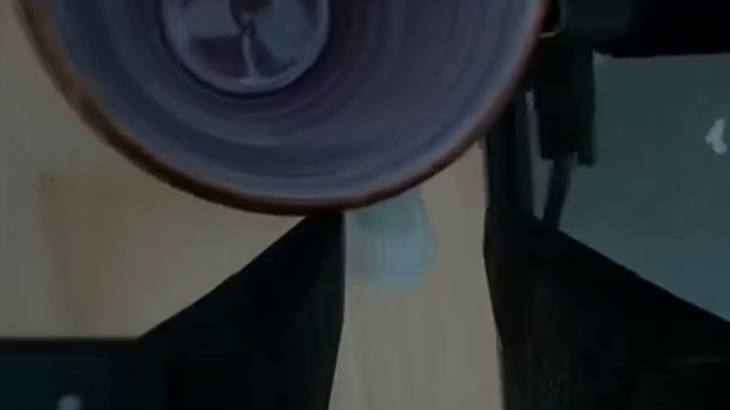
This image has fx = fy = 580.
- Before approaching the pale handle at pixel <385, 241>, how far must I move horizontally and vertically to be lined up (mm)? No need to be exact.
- Left 5 mm, down 53 mm.
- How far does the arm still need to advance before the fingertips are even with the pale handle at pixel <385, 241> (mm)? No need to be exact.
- 87 mm.
